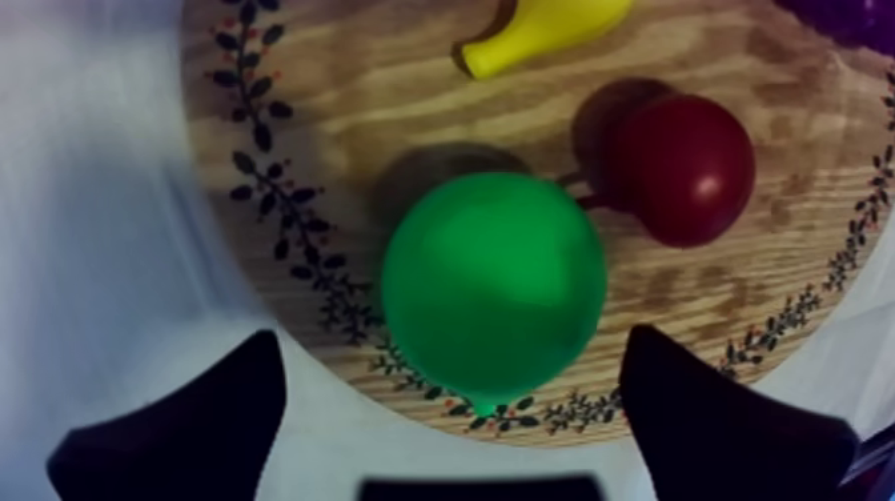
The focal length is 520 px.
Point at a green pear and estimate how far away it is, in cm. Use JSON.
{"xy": [493, 292], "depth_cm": 14.2}
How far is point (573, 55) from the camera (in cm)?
16.7
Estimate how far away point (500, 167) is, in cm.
18.1
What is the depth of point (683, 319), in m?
0.216
